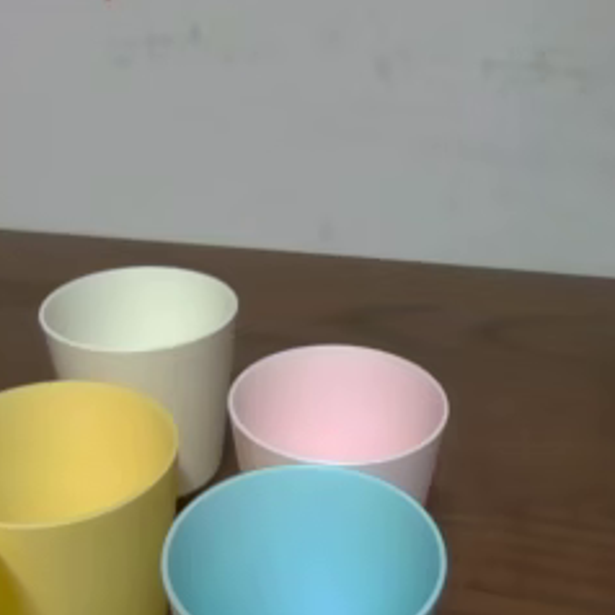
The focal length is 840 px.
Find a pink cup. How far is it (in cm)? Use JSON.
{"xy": [332, 404], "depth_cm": 33.5}
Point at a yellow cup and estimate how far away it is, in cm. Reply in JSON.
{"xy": [45, 461], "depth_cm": 29.6}
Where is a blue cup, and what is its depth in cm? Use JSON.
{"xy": [303, 551], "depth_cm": 27.3}
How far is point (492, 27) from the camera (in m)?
0.529
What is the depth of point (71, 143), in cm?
57.6
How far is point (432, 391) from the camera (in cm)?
30.7
